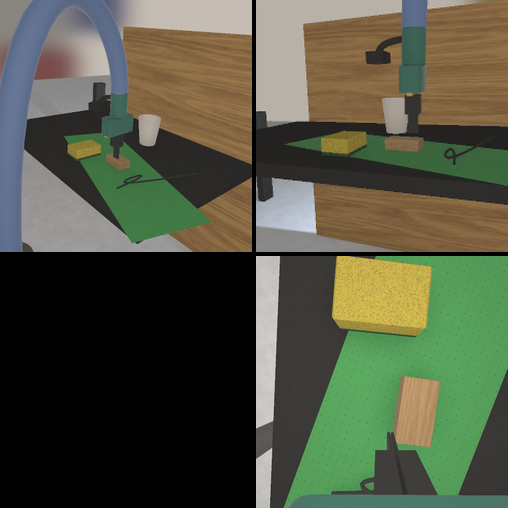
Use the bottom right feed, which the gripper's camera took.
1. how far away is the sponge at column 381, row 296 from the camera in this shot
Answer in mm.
The camera is 147 millimeters from the sponge at column 381, row 296.
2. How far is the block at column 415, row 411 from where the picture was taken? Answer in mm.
166 millimeters from the camera.
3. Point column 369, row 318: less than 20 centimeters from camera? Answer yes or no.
yes
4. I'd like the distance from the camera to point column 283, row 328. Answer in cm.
17.9 centimeters from the camera.
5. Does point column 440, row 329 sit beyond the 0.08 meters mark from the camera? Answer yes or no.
yes
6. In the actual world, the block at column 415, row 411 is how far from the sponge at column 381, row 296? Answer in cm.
Roughly 12.9 centimeters in a straight line.
